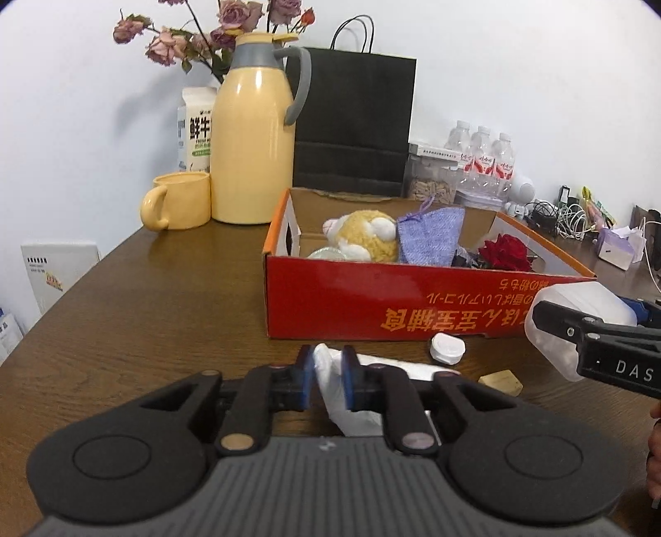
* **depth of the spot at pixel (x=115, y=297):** 25.9 centimetres
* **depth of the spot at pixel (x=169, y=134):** 61.2 centimetres
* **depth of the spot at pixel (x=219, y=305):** 26.9 centimetres
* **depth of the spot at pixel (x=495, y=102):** 60.7 centimetres
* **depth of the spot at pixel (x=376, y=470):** 5.0 centimetres
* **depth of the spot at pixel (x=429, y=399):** 8.9 centimetres
